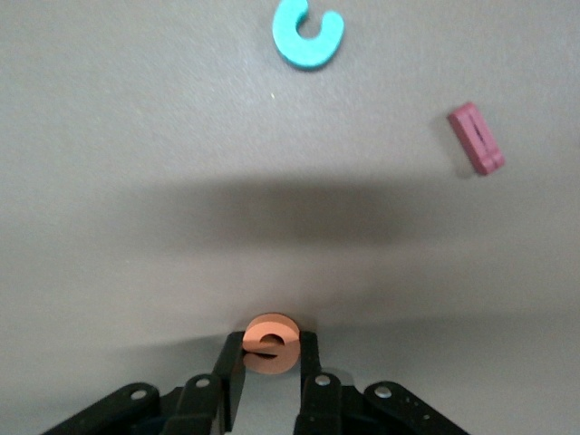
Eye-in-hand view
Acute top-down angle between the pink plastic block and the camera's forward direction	35 deg
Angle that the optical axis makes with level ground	79 deg
